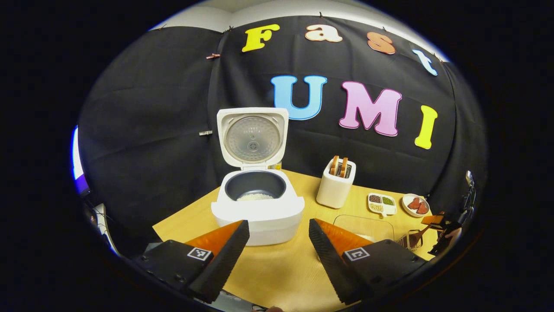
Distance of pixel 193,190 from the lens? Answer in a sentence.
Pixel 193,190 has a depth from the camera of 35.3in.
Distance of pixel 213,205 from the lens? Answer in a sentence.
Pixel 213,205 has a depth from the camera of 11.0in.
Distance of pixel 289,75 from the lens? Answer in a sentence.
Pixel 289,75 has a depth from the camera of 26.3in.
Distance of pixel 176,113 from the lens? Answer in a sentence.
Pixel 176,113 has a depth from the camera of 26.4in.
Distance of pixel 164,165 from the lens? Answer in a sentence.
Pixel 164,165 has a depth from the camera of 26.4in.
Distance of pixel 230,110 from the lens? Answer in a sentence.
Pixel 230,110 has a depth from the camera of 15.6in.
